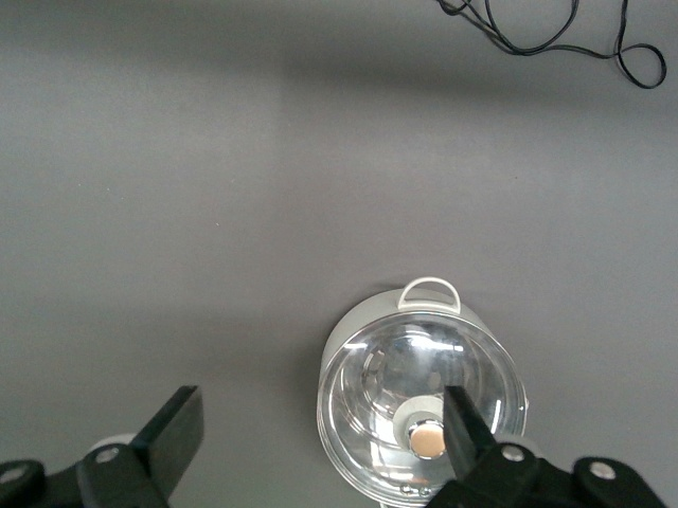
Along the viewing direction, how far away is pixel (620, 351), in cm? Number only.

58.9

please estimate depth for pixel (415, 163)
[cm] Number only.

56.5

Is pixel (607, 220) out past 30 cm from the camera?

Yes

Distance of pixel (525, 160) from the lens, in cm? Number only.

56.2

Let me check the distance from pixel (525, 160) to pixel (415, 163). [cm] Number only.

15.2

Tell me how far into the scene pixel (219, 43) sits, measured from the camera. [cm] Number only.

55.3

